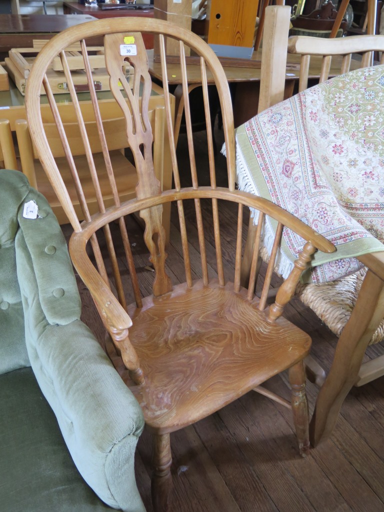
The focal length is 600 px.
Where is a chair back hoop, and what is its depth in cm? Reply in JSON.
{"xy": [116, 82], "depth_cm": 129.1}
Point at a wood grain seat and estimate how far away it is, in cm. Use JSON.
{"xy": [205, 352], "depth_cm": 133.8}
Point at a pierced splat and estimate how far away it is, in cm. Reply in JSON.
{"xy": [139, 139], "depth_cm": 135.5}
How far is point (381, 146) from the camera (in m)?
1.520
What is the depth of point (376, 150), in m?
1.520
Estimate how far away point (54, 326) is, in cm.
117.1
